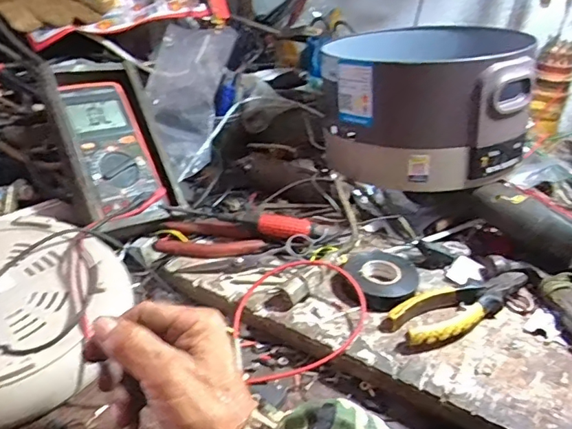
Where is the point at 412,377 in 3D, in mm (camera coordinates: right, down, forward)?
(104, 134, 425)

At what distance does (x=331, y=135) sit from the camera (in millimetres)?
631

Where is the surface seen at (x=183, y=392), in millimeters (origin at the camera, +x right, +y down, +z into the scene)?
(-59, 103, 299)

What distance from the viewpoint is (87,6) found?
2.496 ft

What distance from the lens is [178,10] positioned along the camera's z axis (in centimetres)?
75.4

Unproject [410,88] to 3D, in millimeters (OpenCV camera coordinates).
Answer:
(131, -133, 546)

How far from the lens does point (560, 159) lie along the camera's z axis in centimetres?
73.8

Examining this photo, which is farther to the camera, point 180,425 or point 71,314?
point 71,314

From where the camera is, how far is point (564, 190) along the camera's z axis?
2.235ft

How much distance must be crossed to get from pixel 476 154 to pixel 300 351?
0.930 feet

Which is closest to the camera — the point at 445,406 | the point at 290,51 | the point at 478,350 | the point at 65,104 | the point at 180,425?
the point at 180,425

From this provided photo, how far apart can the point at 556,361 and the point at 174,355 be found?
1.089ft

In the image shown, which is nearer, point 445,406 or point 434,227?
point 445,406

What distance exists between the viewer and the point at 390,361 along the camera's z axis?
43.7cm

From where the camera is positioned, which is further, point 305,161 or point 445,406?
point 305,161

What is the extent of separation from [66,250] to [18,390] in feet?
0.489

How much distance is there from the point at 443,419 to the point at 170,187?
0.369 meters

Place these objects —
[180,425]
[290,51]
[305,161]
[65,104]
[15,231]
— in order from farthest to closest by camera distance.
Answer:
[290,51] → [305,161] → [65,104] → [15,231] → [180,425]

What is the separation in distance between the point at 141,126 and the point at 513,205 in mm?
427

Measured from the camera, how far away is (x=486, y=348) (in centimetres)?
45.6

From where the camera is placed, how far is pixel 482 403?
405 millimetres

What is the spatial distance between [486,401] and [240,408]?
0.686 feet

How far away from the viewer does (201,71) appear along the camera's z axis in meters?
0.729
